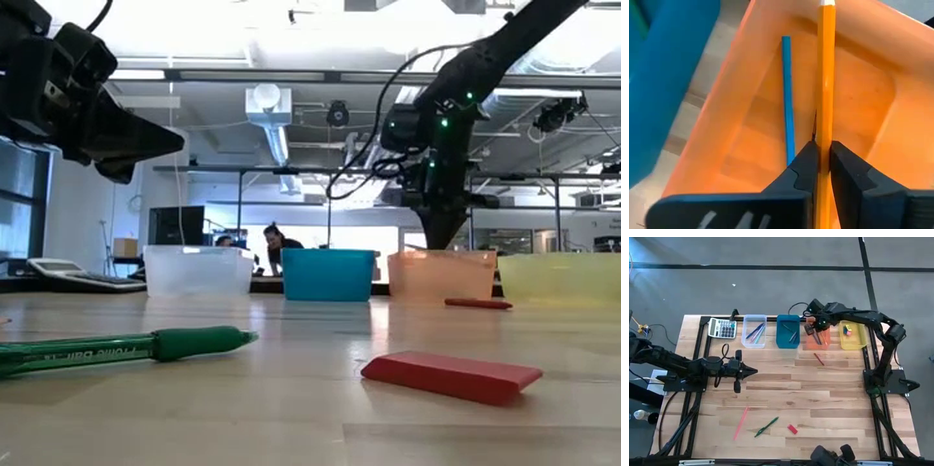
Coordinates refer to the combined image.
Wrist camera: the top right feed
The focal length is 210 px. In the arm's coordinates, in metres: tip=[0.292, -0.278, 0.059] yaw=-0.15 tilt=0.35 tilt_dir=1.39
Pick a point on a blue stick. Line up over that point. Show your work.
Blue stick: at (788, 95)
Spot straight below the gripper: (817, 136)
Gap right in the image: about -0.024 m
Gap up in the image: about 0.034 m
Image right, in the arm's axes = (cos(yaw), sin(yaw)) = (cos(-0.15), sin(-0.15)) = (0.989, -0.149)
Image up, in the arm's axes = (-sin(yaw), cos(yaw)) = (0.149, 0.989)
Move = gap right * image right + gap up * image up = -0.024 * (0.989, -0.149) + 0.034 * (0.149, 0.989) = (-0.019, 0.037) m
Target = tip + move = (0.292, -0.278) + (-0.019, 0.037) = (0.273, -0.241) m
Distance to move = sqrt((-0.019)^2 + 0.037^2) = 0.042 m
Already lined up (within 0.02 m)? 0.042 >= 0.02, so no
